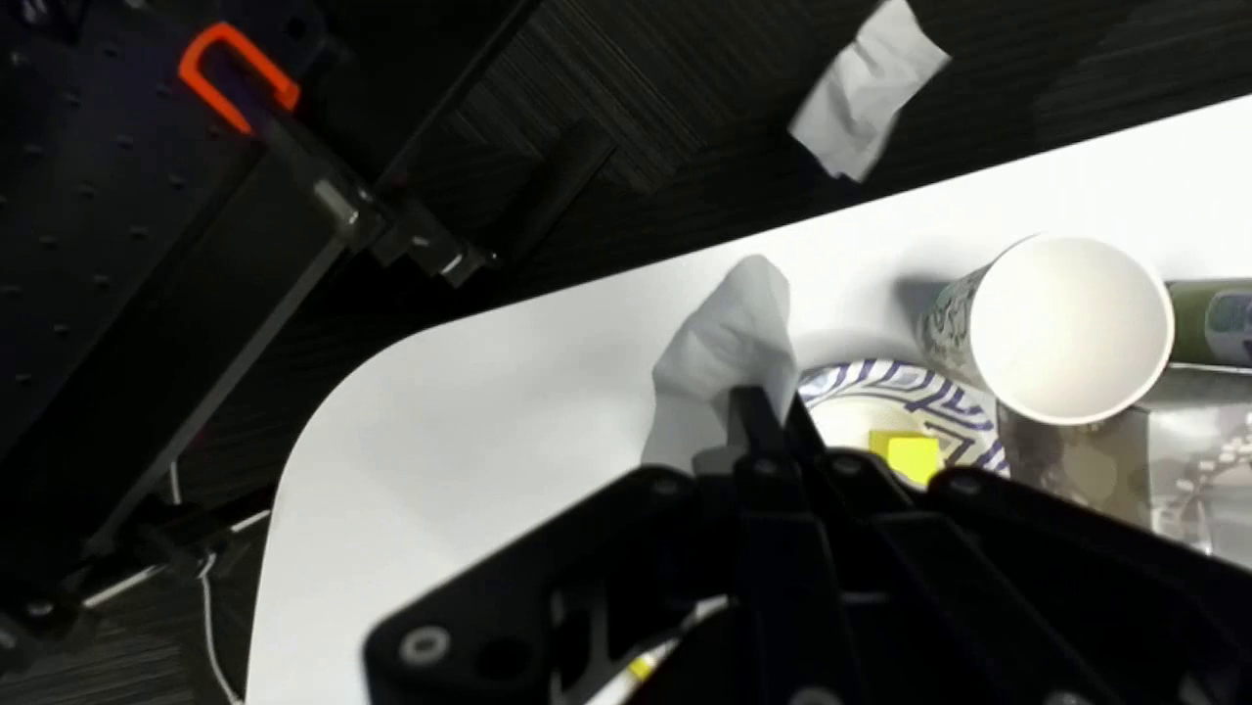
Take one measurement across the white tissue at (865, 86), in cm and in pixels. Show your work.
Actual span ≈ 13.3 cm
Endpoints: (832, 63), (899, 110)
Apparent span = √((899 − 832)² + (110 − 63)²) = 82 px
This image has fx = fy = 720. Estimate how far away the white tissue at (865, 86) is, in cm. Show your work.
Distance = focal length × actual span ÷ apparent span = 720 × 13.3 ÷ 82 = 116.8 cm
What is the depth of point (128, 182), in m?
0.290
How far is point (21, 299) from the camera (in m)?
0.294
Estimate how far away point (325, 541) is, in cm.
45.4
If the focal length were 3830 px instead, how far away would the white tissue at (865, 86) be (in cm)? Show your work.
Distance = focal length × actual span ÷ apparent span = 3830 × 13.3 ÷ 82 = 621.2 cm
